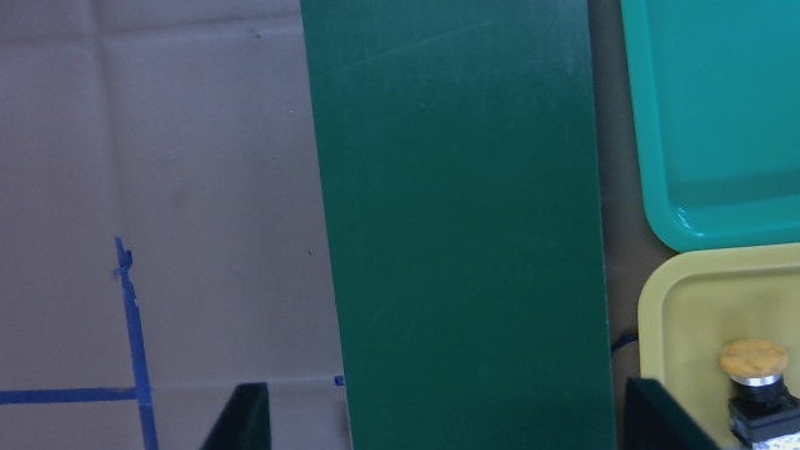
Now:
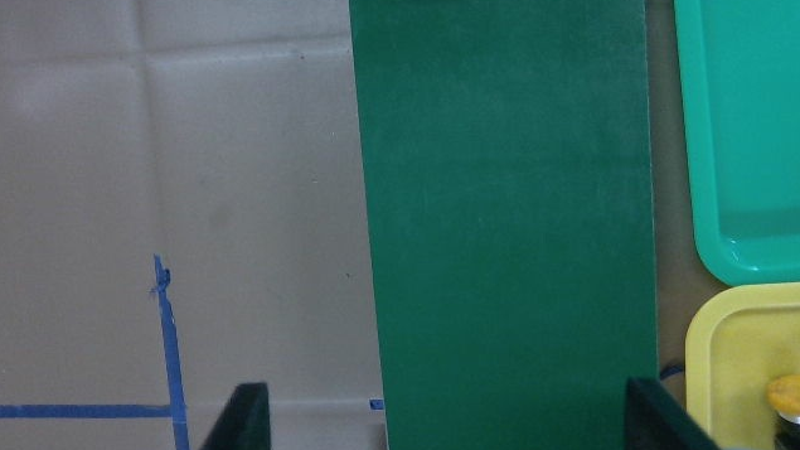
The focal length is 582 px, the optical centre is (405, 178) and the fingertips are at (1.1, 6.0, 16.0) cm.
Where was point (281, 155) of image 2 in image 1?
[240, 134]
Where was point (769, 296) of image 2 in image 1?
[717, 262]
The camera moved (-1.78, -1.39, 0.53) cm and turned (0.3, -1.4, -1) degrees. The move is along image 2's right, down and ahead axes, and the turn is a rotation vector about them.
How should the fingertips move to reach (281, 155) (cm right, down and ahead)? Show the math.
Same point in image 1: (240, 134)
Lens distortion: small
Corrected for the turn = (240, 134) rotated by (-0.3, 1.4, 1) degrees = (256, 135)
Disparity in x = 256 − 281 = -25 px
Pixels from centre = 256 − 405 = -149 px
Depth = (focal length × move right − pixels from centre × move ahead) ÷ disparity = (582 × (-1.78) − (-149) × 0.53) ÷ (-25) = (-1035.96 − (-78.97)) ÷ (-25) = -956.99 ÷ (-25) = 38.3 cm
Right of the camera = (x − centre x) × depth ÷ focal length = (281 − 405) × 38.3 ÷ 582 = -8.2 cm
Down from the camera = (y − centre y) × depth ÷ focal length = (155 − 178) × 38.3 ÷ 582 = -1.5 cm
From the fingertips = (right, down, depth) − fingertips = (-8.2, -1.5, 38.3) − (1.1, 6.0, 16.0) = (-9.3, -7.5, 22.3) cm
If I closed now, would that point be between the fingertips? no
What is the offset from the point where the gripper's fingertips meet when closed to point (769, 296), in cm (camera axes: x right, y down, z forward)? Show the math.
Same point in image 1: (717, 262)
Lens distortion: small
Corrected for the turn = (717, 262) rotated by (-0.3, 1.4, 1) degrees = (734, 272)
Disparity in x = 734 − 769 = -35 px
Pixels from centre = 734 − 405 = 329 px
Depth = (focal length × move right − pixels from centre × move ahead) ÷ disparity = (582 × (-1.78) − 329 × 0.53) ÷ (-35) = (-1035.96 − 174.37) ÷ (-35) = -1210.33 ÷ (-35) = 34.6 cm
Right of the camera = (x − centre x) × depth ÷ focal length = (769 − 405) × 34.6 ÷ 582 = 21.6 cm
Down from the camera = (y − centre y) × depth ÷ focal length = (296 − 178) × 34.6 ÷ 582 = 7.0 cm
From the fingertips = (right, down, depth) − fingertips = (21.6, 7.0, 34.6) − (1.1, 6.0, 16.0) = (20.5, 1.0, 18.6) cm
If I closed now, would that point be between the fingertips? no
